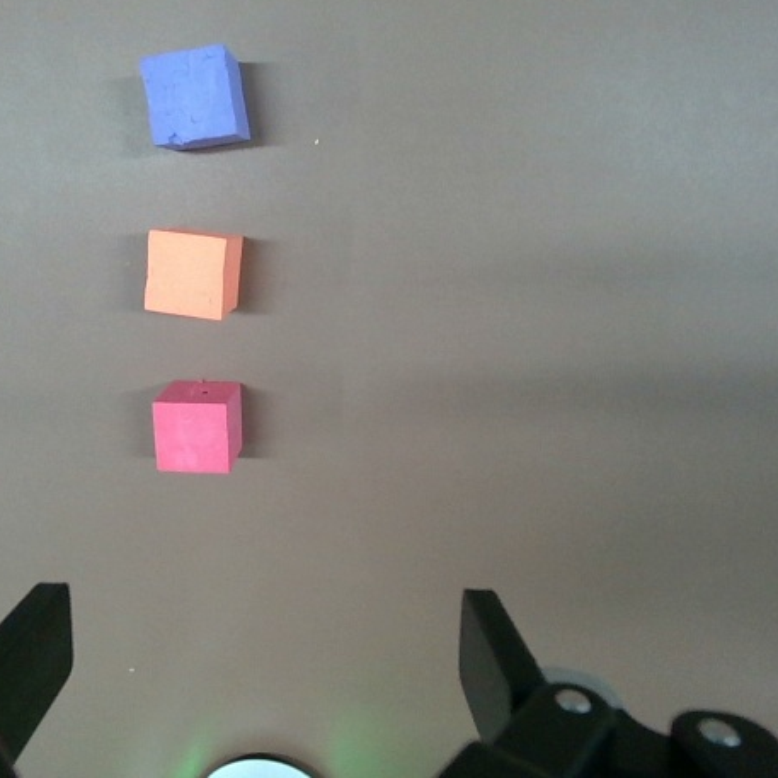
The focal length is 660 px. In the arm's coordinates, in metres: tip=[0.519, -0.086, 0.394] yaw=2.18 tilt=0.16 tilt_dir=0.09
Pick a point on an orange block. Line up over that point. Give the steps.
Orange block: pixel (194, 266)
Where the gripper would land: (333, 342)
Error right in the picture ~ -0.098 m
Error up in the picture ~ 0.069 m
Picture right, in the arm's axes = (cos(yaw), sin(yaw)) = (cos(2.18), sin(2.18)) = (-0.572, 0.820)
Picture up, in the arm's axes = (-sin(yaw), cos(yaw)) = (-0.820, -0.572)
Move = error right * picture right + error up * picture up = -0.098 * (-0.572, 0.820) + 0.069 * (-0.820, -0.572) = (-0.001, -0.120) m
Goal = tip + move = (0.519, -0.086) + (-0.001, -0.120) = (0.518, -0.206) m
Distance to move = sqrt((-0.001)**2 + (-0.120)**2) = 0.120 m
Lined up before moving (within 0.02 m)? 0.120 >= 0.02, so no
